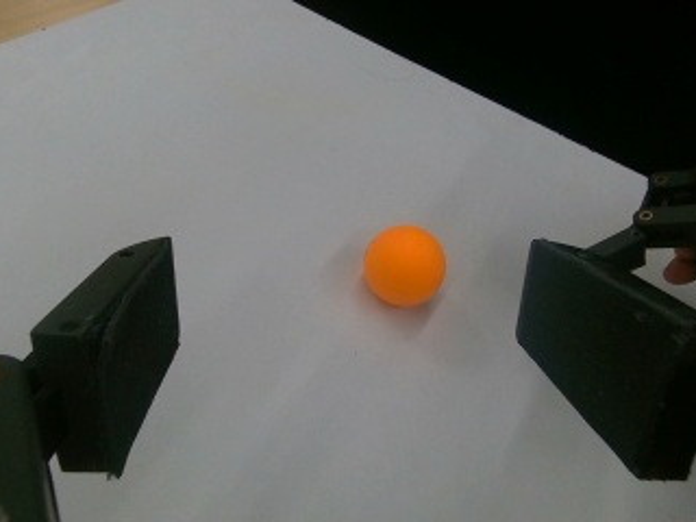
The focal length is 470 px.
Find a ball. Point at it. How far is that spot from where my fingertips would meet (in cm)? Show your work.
Where the fingertips would meet: pixel (342, 269), depth ≈ 11.2 cm
Ball: pixel (405, 266), depth ≈ 21.9 cm
Forward = object depth - fingertip depth = 21.9 - 11.2 = 10.7 cm
Right of the fingertips ≈ 3.9 cm
Down from the fingertips ≈ 0.0 cm
Total distance = sqrt(forward^2 + right^2 + down^2) = sqrt(10.7^2 + 3.9^2 + 0.0^2) = 11.4 cm
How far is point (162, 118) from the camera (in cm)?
29.9
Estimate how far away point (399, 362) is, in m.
0.225
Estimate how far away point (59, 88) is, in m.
0.299
